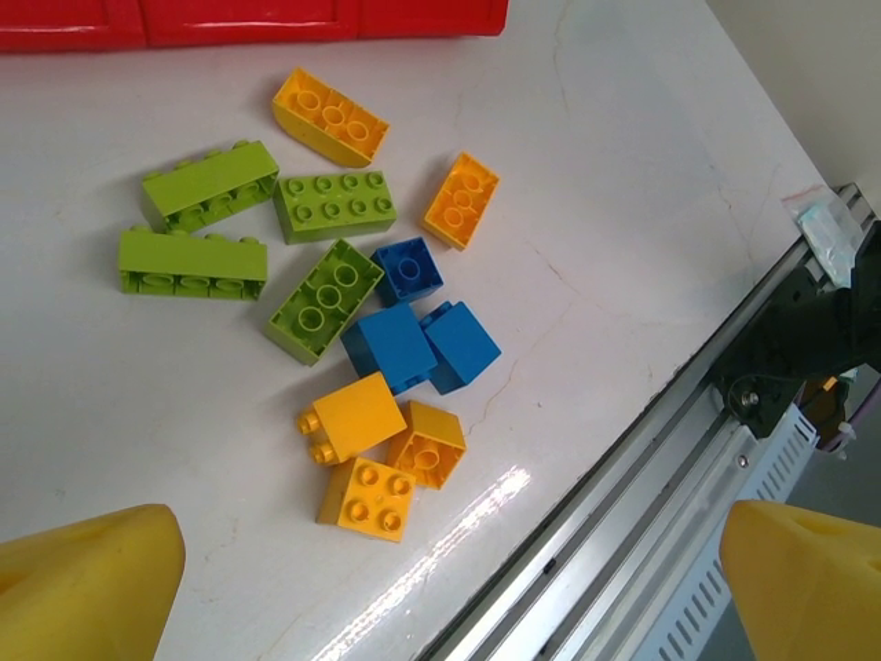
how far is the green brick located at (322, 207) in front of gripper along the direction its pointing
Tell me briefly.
22.8 cm ahead.

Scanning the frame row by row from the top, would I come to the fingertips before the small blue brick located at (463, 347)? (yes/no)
No.

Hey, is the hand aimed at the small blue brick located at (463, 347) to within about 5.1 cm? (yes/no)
no

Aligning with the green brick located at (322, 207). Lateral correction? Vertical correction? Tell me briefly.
It needs 6.8 cm left and 0.4 cm up.

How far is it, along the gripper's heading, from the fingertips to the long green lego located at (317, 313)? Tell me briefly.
The long green lego located at (317, 313) is 18.2 cm ahead.

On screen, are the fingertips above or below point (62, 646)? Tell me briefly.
The fingertips appear above point (62, 646) in the picture.

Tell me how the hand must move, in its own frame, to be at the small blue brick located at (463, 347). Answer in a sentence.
Move the gripper 0.9 cm right, 6.6 cm down and 19.4 cm forward.

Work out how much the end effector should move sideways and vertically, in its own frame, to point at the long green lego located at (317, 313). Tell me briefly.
Go 6.6 cm left and 3.9 cm down.

